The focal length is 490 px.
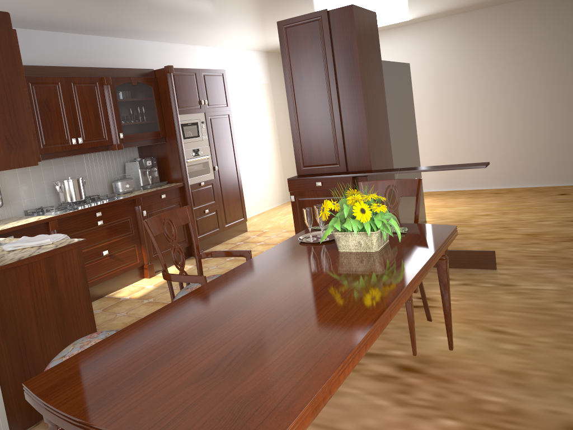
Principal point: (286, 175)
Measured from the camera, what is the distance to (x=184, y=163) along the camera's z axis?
17.1 ft

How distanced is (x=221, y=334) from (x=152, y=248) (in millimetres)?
3685

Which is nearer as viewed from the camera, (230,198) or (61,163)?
(61,163)

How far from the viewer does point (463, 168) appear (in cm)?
367

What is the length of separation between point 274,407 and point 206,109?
16.2ft

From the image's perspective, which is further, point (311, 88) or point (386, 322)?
point (311, 88)

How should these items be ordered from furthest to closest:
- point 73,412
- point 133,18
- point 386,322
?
point 133,18
point 386,322
point 73,412

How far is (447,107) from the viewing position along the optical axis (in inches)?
279

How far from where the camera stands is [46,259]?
2.55m

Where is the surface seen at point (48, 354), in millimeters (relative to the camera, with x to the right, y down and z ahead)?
(-1218, 916, 2536)

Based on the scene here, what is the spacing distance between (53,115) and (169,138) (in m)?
1.32

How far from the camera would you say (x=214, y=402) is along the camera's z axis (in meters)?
1.03

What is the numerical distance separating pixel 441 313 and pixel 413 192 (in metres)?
1.05

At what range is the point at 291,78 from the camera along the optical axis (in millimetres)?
4466

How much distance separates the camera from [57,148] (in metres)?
4.16

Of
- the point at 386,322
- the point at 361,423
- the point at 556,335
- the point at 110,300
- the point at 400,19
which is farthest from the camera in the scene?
the point at 400,19

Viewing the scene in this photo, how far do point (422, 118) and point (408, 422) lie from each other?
5725 mm

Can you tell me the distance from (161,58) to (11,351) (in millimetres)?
4199

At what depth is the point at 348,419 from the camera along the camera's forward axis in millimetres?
2161

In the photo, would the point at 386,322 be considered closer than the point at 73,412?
No

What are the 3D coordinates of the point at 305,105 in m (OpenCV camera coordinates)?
(0.17, -0.63, 4.43)

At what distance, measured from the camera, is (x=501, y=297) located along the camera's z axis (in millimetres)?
3219

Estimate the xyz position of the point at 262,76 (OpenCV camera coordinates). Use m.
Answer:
(-0.38, -1.56, 7.78)
